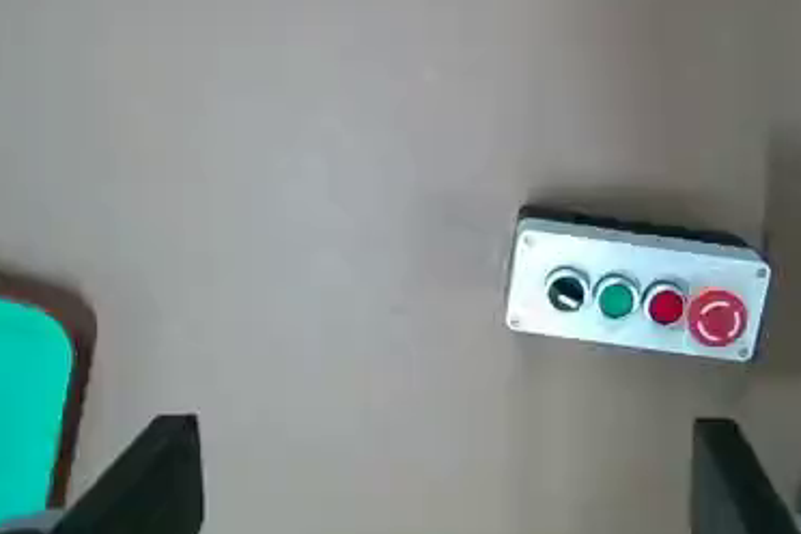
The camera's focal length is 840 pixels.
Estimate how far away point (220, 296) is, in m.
0.631
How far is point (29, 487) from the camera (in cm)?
65.0
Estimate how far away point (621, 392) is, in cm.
64.6
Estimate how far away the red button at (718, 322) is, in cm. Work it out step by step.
Physical span ≈ 3.8 cm
Opposite edges: (718, 289), (718, 347)
Span in pixels = 347 − 289 = 58 px
Distance from the camera = focal length × physical span ÷ span in pixels = 840 × 3.8 ÷ 58 = 55.0 cm
